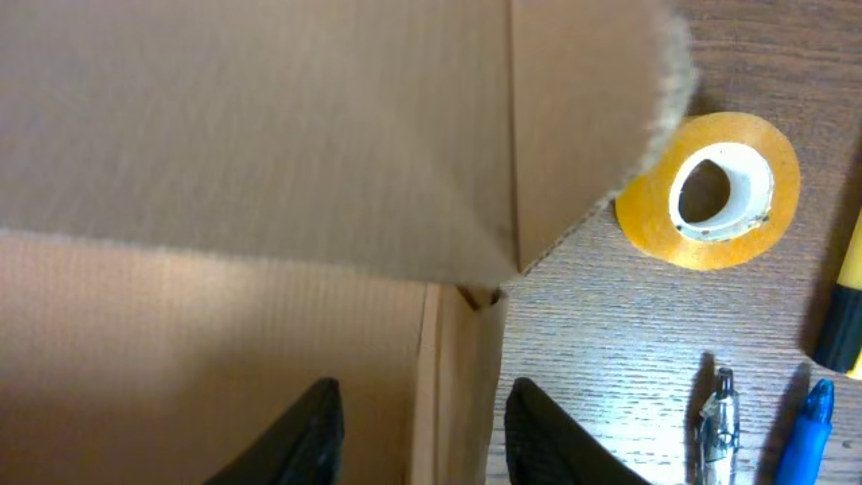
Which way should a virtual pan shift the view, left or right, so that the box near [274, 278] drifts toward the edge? right
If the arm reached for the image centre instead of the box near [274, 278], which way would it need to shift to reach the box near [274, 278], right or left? left
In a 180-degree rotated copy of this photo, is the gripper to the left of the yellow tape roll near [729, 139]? no
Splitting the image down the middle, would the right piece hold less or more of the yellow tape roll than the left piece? more
